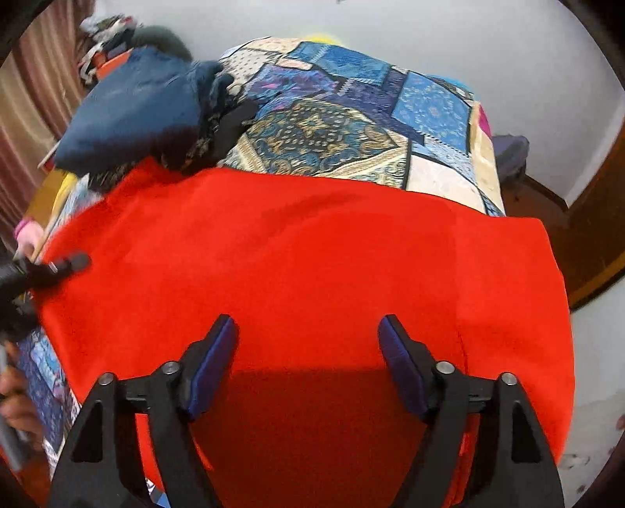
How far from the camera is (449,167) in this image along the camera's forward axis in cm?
22.2

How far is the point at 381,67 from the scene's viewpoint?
17.11 inches

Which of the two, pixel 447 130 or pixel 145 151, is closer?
pixel 145 151

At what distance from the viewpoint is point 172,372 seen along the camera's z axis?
0.069 m

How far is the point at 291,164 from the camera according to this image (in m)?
0.249

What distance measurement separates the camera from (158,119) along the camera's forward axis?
185 mm

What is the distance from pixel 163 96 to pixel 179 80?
37 mm

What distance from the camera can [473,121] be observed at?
444mm

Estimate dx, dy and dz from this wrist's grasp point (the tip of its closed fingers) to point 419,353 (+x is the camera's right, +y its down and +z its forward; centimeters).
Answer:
(4.4, 0.1, -4.7)

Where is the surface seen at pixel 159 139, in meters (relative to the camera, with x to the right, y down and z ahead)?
(-0.164, -0.134, 0.210)

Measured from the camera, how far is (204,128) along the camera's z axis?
10.28 inches

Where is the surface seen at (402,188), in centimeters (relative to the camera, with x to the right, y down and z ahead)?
(9.6, -6.9, 21.6)

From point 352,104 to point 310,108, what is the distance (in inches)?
3.32

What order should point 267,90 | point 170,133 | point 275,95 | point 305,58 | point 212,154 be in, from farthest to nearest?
point 305,58 → point 267,90 → point 275,95 → point 212,154 → point 170,133

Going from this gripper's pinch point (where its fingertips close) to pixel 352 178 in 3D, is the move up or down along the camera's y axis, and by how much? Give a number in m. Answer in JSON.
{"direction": "up", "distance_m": 0.115}

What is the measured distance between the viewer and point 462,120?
44.0 centimetres

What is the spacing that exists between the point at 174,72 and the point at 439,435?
17.57 inches

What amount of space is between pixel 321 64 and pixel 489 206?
51.0 cm

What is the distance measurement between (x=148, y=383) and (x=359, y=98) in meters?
0.561

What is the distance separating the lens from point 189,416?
5.9 centimetres

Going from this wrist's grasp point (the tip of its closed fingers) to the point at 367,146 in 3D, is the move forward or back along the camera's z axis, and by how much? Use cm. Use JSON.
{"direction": "forward", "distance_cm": 11.5}

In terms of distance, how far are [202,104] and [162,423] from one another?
1.061ft

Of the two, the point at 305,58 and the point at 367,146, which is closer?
the point at 367,146

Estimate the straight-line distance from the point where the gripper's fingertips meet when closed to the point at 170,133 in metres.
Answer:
0.243

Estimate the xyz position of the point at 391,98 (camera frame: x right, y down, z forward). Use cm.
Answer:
(19.8, -36.5, 43.2)

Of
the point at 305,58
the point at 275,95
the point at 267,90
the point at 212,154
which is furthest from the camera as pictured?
the point at 305,58

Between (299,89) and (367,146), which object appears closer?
(367,146)
